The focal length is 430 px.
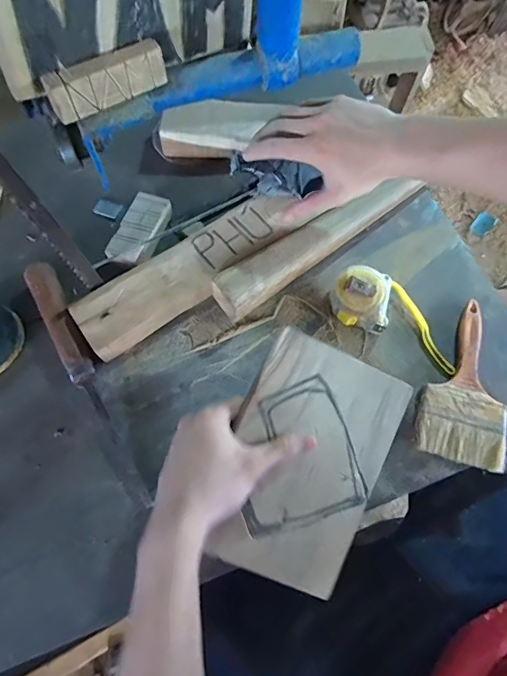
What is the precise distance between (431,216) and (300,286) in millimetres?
205

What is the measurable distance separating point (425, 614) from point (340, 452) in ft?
0.576

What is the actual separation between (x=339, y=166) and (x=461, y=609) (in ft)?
1.460

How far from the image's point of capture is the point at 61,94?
0.868ft

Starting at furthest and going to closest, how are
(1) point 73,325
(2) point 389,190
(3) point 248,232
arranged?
(2) point 389,190 → (3) point 248,232 → (1) point 73,325

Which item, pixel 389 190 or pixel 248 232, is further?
pixel 389 190

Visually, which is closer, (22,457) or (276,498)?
(276,498)

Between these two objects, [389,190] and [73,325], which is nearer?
[73,325]

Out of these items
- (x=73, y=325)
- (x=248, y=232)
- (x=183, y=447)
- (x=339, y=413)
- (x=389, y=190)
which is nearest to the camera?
(x=183, y=447)

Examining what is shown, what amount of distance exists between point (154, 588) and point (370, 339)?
1.080 feet

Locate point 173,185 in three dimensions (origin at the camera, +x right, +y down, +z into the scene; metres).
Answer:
(-0.109, -0.208, 0.581)

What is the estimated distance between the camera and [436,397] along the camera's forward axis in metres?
0.453

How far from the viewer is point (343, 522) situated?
1.289ft

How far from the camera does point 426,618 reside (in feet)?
1.310

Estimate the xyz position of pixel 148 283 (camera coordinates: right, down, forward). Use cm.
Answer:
(-11.5, -5.9, 46.6)

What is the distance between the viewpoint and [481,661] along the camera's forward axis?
36.2 centimetres

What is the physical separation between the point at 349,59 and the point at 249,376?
30.6 cm

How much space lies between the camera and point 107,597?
1.251 feet

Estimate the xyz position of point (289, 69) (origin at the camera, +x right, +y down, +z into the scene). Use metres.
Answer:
(0.027, -0.203, 0.321)

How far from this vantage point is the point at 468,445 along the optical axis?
0.435 m

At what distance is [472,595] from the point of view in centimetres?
41.5

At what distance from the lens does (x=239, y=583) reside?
41.7 cm

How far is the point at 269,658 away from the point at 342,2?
1343mm
